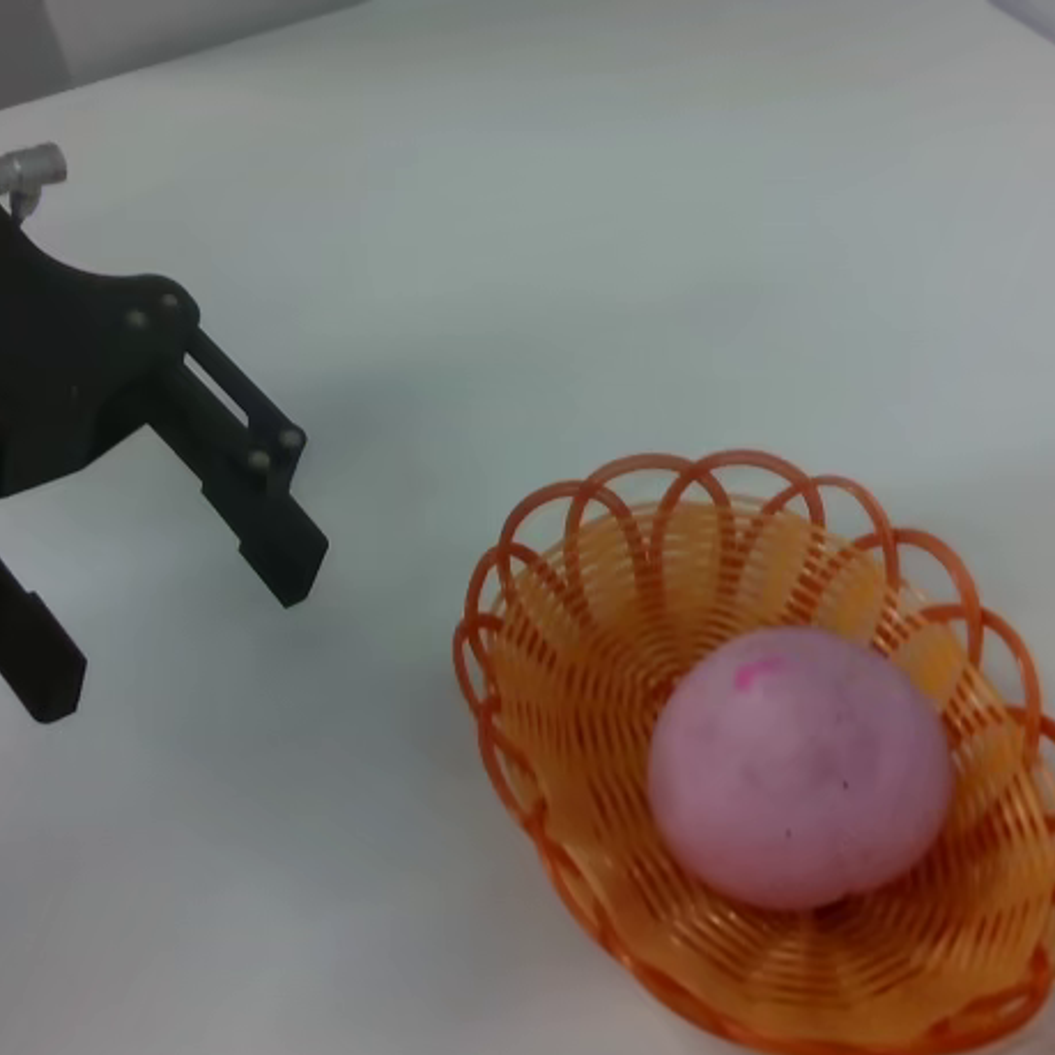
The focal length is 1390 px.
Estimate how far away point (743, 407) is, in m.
0.46
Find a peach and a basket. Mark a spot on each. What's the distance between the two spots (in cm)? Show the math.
Peach: at (798, 766), depth: about 29.8 cm
Basket: at (561, 647), depth: about 37.8 cm
Difference across the image: about 5.0 cm
Depth difference = 37.8 - 29.8 = 8.0 cm
Total distance = sqrt(difference across the image^2 + depth difference^2) = sqrt(5.0^2 + 8.0^2) = 9.4 cm
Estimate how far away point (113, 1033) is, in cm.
33.6
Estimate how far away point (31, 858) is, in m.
0.38
